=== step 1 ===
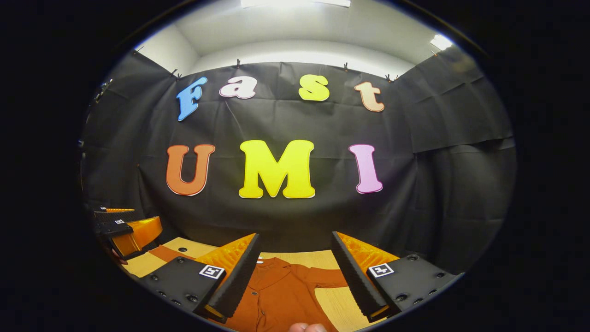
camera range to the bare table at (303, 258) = 60.7 cm
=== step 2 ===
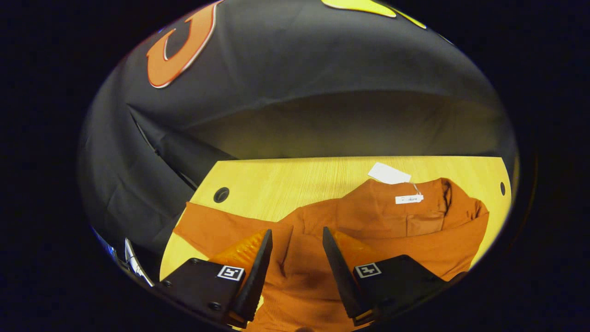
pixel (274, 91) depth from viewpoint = 20.8 cm
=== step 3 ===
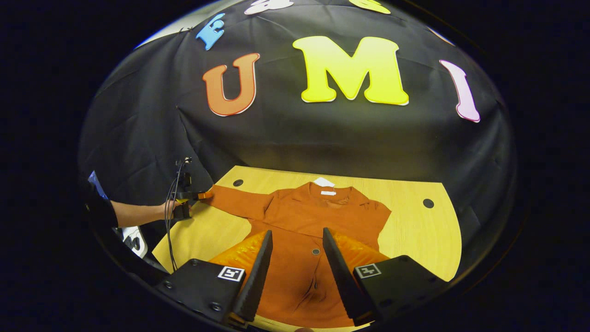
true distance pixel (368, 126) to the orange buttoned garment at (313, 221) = 40.1 cm
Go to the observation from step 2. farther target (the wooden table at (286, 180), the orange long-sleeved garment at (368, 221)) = The wooden table
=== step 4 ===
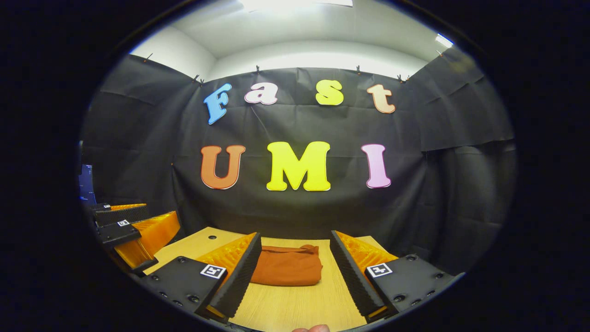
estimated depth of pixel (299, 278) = 42.9 cm
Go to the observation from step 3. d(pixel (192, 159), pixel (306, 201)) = 71.5 cm
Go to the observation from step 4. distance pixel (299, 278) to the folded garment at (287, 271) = 6.7 cm
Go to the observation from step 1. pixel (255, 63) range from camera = 74.3 cm
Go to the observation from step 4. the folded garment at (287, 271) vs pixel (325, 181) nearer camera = The folded garment at (287, 271)
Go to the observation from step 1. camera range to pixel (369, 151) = 76.5 cm
